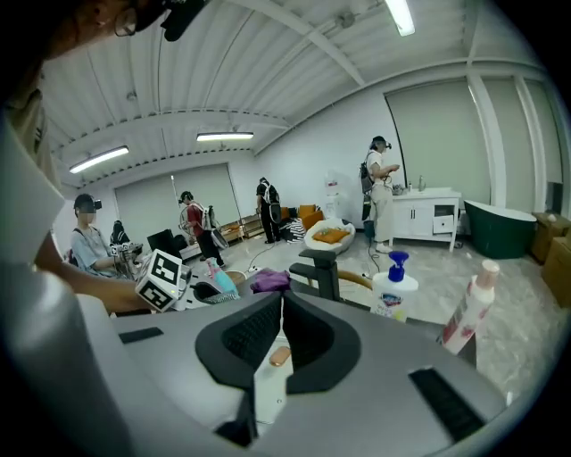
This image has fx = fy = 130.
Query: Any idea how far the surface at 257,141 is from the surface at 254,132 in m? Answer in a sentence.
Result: Measured point to point, the surface at 257,141 and the surface at 254,132 are 0.65 meters apart.
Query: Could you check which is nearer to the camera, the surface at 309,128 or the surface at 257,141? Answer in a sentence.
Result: Between the surface at 309,128 and the surface at 257,141, the one closer to the camera is the surface at 309,128.
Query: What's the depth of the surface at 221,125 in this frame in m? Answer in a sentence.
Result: The surface at 221,125 appears at a camera distance of 2.39 meters.
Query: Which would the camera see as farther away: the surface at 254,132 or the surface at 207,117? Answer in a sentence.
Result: Out of the surface at 254,132 and the surface at 207,117, the one further from the camera is the surface at 254,132.
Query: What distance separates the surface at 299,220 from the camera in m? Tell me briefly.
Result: The depth of the surface at 299,220 is 3.13 meters.
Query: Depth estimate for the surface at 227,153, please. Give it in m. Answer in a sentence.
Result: The camera sees the surface at 227,153 at a depth of 3.89 meters.
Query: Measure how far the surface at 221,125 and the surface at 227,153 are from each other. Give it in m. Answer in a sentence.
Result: The segment joining the surface at 221,125 and the surface at 227,153 has a length of 1.58 meters.
